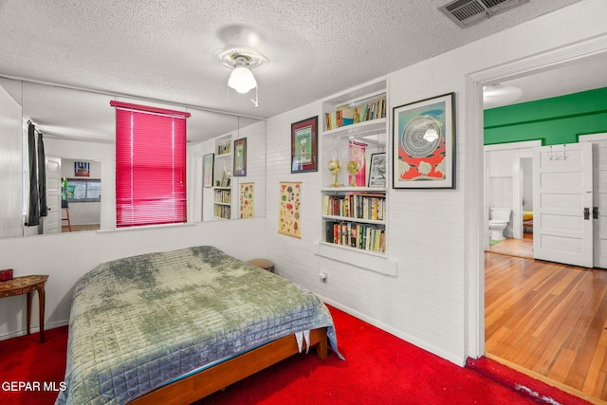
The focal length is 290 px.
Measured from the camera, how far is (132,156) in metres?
3.35

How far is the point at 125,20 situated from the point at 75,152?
188cm

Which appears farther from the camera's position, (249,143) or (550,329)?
(249,143)

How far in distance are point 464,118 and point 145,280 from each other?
3.08 m

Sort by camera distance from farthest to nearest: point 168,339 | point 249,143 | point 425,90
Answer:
1. point 249,143
2. point 425,90
3. point 168,339

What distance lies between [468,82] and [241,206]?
10.2ft

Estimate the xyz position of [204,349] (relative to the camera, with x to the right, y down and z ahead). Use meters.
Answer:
(-0.61, 0.90, 1.77)

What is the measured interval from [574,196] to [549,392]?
12.9ft

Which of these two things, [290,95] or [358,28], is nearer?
[358,28]

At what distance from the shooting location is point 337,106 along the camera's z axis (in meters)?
3.49

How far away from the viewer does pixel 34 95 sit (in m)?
2.82

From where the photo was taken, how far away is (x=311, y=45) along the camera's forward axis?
218cm

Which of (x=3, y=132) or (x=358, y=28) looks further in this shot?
(x=3, y=132)

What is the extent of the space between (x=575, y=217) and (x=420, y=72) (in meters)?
4.06

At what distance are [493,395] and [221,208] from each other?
11.3 feet

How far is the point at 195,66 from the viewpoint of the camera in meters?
2.53

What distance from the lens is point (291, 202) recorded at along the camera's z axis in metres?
3.92

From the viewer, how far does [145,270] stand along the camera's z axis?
292cm

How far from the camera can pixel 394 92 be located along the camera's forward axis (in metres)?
2.69

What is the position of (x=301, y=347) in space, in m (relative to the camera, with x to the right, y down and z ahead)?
(-0.02, 1.12, 2.22)

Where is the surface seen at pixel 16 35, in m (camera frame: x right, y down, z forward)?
(-2.00, -1.16, 2.01)

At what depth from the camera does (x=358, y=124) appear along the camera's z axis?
3000 millimetres

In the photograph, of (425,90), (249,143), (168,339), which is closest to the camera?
(168,339)
